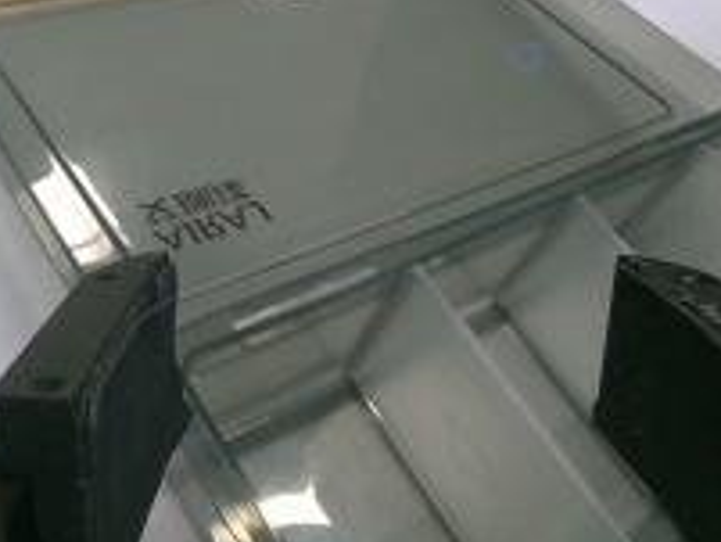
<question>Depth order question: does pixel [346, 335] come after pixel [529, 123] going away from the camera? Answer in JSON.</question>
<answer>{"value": false}</answer>
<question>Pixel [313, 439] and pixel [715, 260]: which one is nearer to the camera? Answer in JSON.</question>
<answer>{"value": "pixel [313, 439]"}</answer>
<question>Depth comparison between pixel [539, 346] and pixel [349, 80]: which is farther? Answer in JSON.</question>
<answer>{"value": "pixel [349, 80]"}</answer>
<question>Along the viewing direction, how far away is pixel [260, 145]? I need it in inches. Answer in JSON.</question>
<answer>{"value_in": 7.9}</answer>
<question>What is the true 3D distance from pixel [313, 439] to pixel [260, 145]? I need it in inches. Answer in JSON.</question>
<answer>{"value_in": 3.1}</answer>
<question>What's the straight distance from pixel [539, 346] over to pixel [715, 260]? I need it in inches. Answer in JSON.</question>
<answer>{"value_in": 2.0}</answer>
